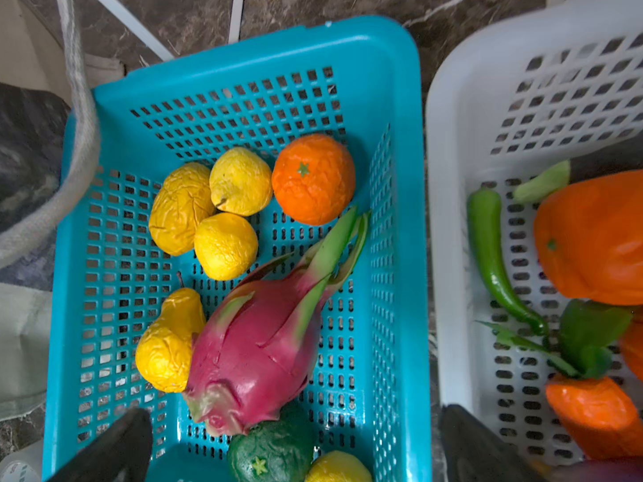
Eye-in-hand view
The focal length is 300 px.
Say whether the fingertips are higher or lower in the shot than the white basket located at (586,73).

lower

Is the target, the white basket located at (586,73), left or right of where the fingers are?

right

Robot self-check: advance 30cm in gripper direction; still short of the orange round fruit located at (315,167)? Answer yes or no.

no

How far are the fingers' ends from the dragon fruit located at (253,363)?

about 10cm

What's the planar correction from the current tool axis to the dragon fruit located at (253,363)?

3cm to the left, 6cm down

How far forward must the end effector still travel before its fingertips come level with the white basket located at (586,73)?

about 12cm

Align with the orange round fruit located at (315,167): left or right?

right

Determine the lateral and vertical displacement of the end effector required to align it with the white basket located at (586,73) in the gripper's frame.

15cm to the right, 10cm up

